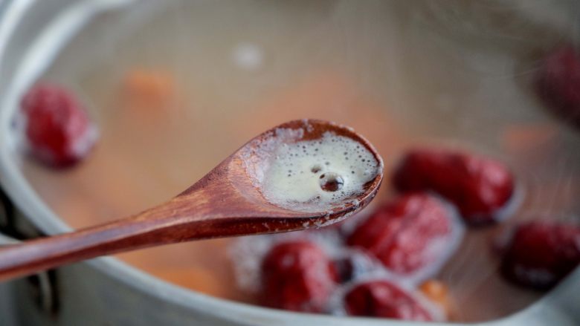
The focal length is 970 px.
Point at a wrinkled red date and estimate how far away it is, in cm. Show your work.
Location: (458, 180)
Edges: (400, 164), (510, 197)
Span in pixels = √((510 - 400)² + (197 - 164)²) = 115 px
True span ≈ 3.6 cm
Depth = focal length · true span / span in pixels = 970 · 3.6 / 115 = 30.4 cm
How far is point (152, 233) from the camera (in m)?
0.20
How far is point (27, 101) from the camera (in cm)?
31.1
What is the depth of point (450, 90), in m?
0.34
